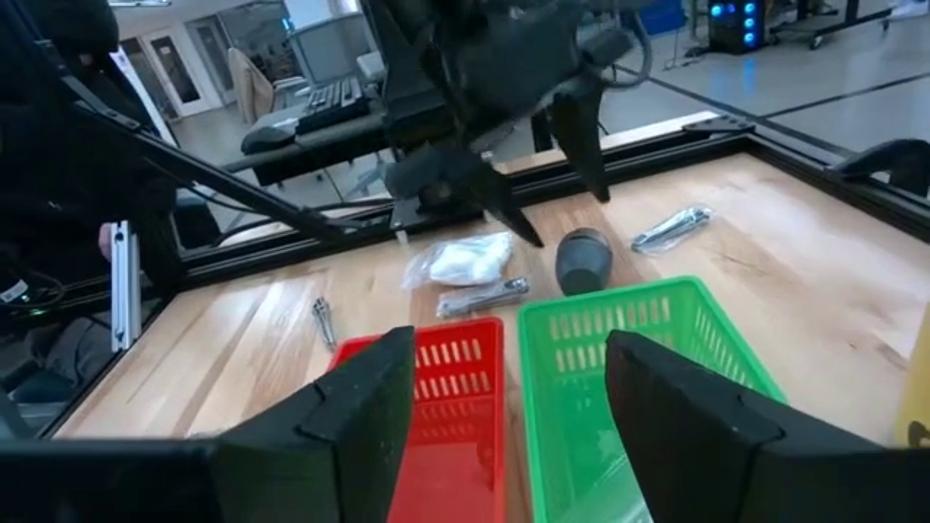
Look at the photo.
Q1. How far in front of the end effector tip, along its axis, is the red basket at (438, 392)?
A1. 17.8 cm

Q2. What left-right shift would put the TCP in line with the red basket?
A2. 3.0 cm to the left

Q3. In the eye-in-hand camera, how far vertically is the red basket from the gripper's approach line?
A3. 14.3 cm down

